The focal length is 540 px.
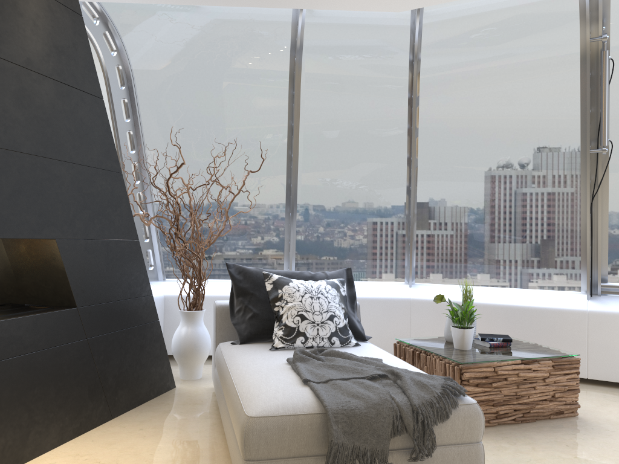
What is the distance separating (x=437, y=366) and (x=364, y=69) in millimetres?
2915

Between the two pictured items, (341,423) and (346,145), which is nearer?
(341,423)

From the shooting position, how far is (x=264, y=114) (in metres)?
5.23

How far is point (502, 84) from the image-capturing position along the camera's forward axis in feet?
15.9

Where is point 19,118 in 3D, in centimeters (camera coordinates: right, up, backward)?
(-146, 57, -270)

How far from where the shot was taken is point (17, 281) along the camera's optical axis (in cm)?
316

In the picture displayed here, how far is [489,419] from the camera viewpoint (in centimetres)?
343

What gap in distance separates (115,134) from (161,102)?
1.80ft

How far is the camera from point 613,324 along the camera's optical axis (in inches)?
174

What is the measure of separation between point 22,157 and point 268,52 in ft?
9.35

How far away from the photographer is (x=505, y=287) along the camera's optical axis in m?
5.32

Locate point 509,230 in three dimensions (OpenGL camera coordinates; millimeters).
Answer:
(1929, 15, -5159)

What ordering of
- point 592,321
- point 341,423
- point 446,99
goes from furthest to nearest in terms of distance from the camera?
1. point 446,99
2. point 592,321
3. point 341,423

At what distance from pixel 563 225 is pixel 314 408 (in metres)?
3.52

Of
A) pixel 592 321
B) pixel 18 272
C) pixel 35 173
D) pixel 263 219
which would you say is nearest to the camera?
pixel 35 173

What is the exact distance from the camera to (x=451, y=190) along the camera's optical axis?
532cm

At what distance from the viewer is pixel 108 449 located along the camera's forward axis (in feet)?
9.71

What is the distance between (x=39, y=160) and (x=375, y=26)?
321cm

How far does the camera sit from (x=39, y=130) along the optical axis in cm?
283

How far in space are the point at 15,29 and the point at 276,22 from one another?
257cm

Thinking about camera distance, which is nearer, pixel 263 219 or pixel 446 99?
pixel 446 99

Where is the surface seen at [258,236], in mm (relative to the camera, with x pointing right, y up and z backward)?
(-531, -47, -5573)

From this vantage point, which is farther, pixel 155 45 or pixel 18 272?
pixel 155 45
